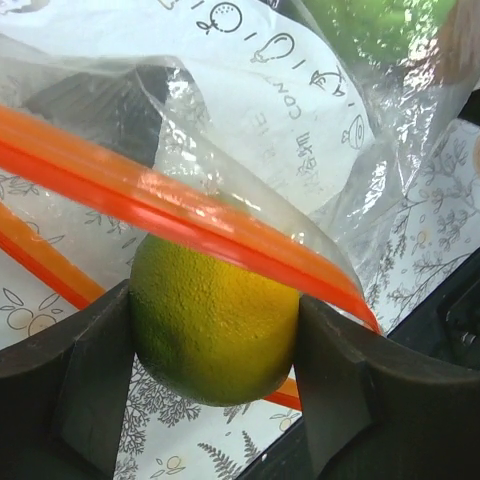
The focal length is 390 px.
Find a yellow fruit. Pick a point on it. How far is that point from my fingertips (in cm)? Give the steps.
Where the fingertips would meet: at (212, 291), depth ≈ 14.9 cm
Yellow fruit: at (216, 324), depth ≈ 11.3 cm
Ahead = object depth − fingertip depth = 11.3 − 14.9 = -3.6 cm
Right of the fingertips ≈ 0.1 cm
Down from the fingertips ≈ 0.5 cm
Straight-line distance = √(ahead² + right² + down²) = √((-3.6)² + 0.1² + 0.5²) = 3.6 cm
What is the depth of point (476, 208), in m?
0.306
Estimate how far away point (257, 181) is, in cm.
20.5
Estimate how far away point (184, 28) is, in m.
0.178
